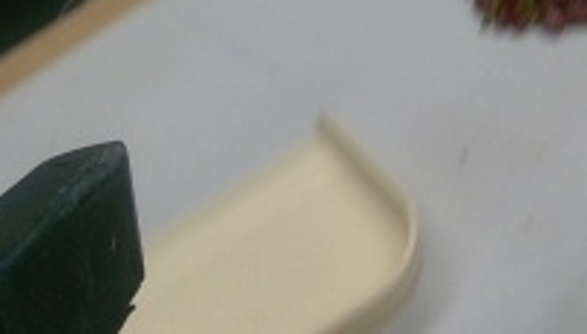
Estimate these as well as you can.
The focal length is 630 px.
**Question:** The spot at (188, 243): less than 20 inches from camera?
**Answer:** Yep

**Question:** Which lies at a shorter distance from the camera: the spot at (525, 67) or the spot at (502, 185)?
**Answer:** The spot at (502, 185)

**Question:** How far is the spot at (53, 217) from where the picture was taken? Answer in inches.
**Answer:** Approximately 3.1 inches

